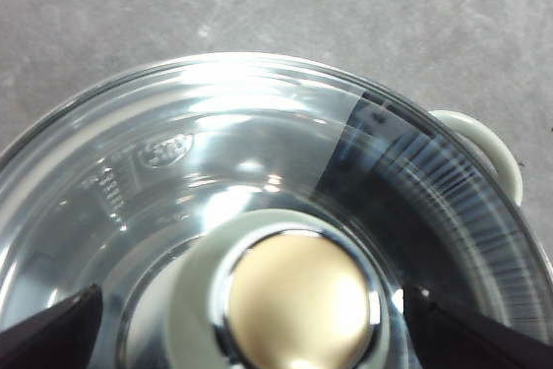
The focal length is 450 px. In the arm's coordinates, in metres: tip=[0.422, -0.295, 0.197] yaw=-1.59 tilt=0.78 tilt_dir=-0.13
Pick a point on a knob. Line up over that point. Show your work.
Knob: pixel (297, 309)
Going straight down, the gripper lands at: (253, 296)
Gap right in the picture ≈ 0.010 m
Gap up in the picture ≈ -0.007 m
Picture right, in the arm's axes = (cos(yaw), sin(yaw)) = (cos(-1.59), sin(-1.59)) = (-0.019, -1.000)
Picture up, in the arm's axes = (-sin(yaw), cos(yaw)) = (1.000, -0.019)
Move = gap right * picture right + gap up * picture up = 0.010 * (-0.019, -1.000) + (-0.007) * (1.000, -0.019) = (-0.007, -0.010) m
Goal = tip + move = (0.422, -0.295) + (-0.007, -0.010) = (0.415, -0.305) m
Length of the move = sqrt((-0.007)^2 + (-0.010)^2) = 0.012 m
Lined up already (within 0.02 m)? 0.012 < 0.02, so yes
